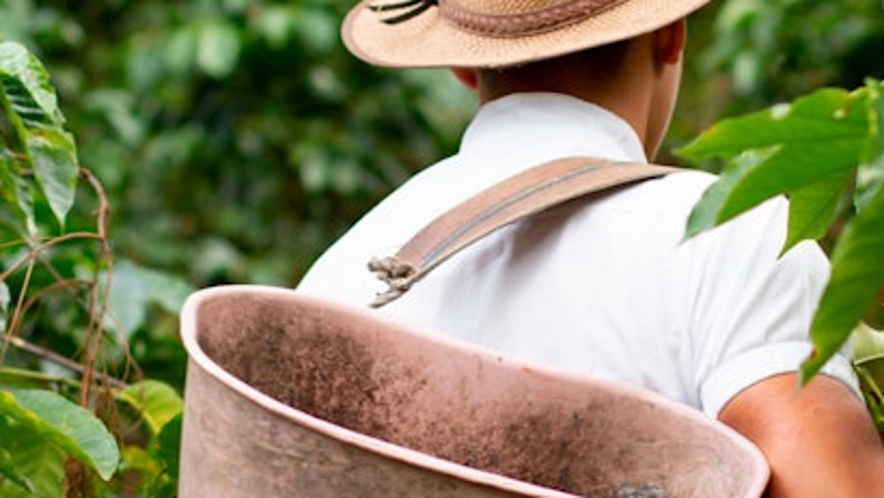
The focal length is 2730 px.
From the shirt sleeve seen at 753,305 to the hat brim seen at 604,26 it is 0.9 feet.
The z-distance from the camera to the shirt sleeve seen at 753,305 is 5.8 feet.
